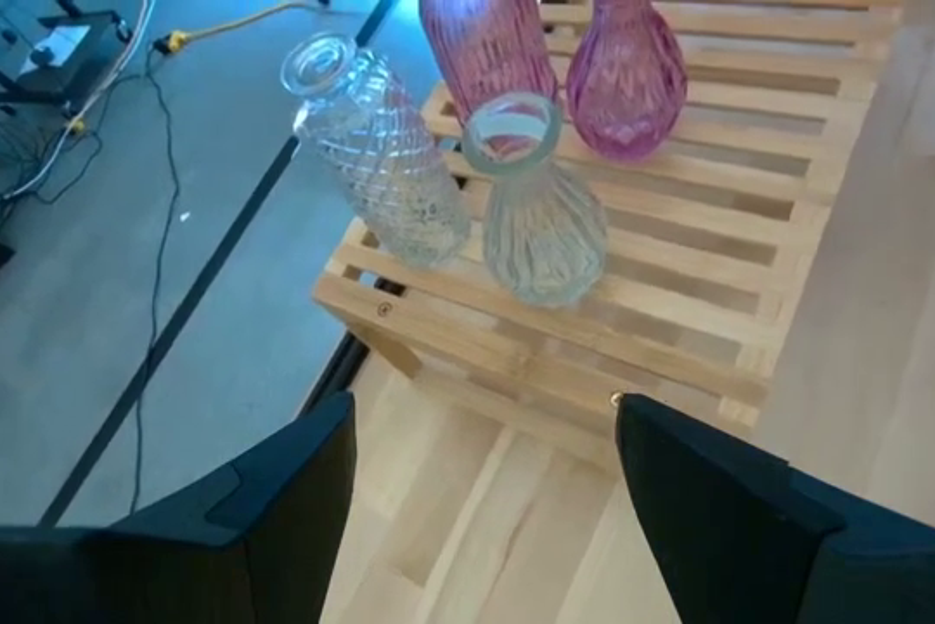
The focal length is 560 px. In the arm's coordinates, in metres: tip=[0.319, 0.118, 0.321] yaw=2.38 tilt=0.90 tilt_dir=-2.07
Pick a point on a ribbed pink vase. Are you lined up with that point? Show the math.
Ribbed pink vase: pixel (627, 71)
Going straight down, the gripper lands at: (603, 567)
Error right in the picture ≈ 0.056 m
Error up in the picture ≈ 0.196 m
Picture right, in the arm's axes = (cos(yaw), sin(yaw)) = (cos(2.38), sin(2.38)) = (-0.724, 0.690)
Picture up, in the arm's axes = (-sin(yaw), cos(yaw)) = (-0.690, -0.724)
Move = error right * picture right + error up * picture up = 0.056 * (-0.724, 0.690) + 0.196 * (-0.690, -0.724) = (-0.176, -0.103) m
Goal = tip + move = (0.319, 0.118) + (-0.176, -0.103) = (0.143, 0.015) m
Distance to move = sqrt((-0.176)^2 + (-0.103)^2) = 0.204 m
Lined up (within 0.02 m)? 0.204 >= 0.02, so no
